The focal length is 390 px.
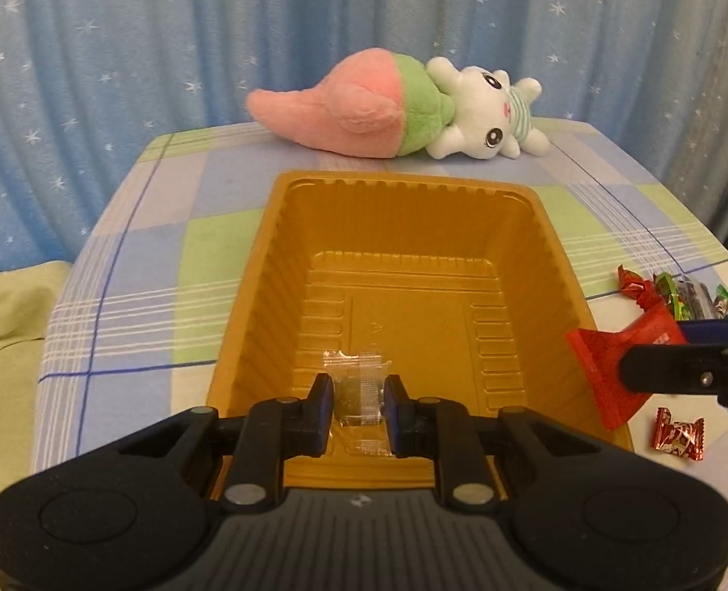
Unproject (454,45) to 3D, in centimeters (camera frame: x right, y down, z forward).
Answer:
(15.3, -41.8, 53.9)

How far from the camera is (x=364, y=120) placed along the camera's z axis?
0.36m

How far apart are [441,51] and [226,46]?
0.35 metres

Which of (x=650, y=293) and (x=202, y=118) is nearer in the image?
(x=650, y=293)

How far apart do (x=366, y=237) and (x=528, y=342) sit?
0.502ft

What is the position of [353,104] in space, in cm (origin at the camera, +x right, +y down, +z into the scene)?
(-1.1, -19.1, 35.6)

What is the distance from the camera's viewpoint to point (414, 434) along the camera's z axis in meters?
0.10

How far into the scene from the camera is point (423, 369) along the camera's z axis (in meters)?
0.26

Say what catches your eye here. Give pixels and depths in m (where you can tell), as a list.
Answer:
- empty orange plastic tray [286, 251]: 0.267 m
- clear-wrapped candy [359, 397]
- small red candy [678, 433]: 0.203 m

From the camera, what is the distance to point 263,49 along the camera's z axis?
515mm

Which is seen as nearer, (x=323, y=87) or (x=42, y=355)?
(x=42, y=355)

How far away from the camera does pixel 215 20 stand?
0.46 metres

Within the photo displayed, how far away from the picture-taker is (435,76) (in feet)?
1.30

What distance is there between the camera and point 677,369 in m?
0.10

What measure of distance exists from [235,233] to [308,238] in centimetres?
8.7

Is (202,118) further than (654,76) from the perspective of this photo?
No

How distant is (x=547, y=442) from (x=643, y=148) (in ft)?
3.30

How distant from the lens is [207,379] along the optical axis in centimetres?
24.8
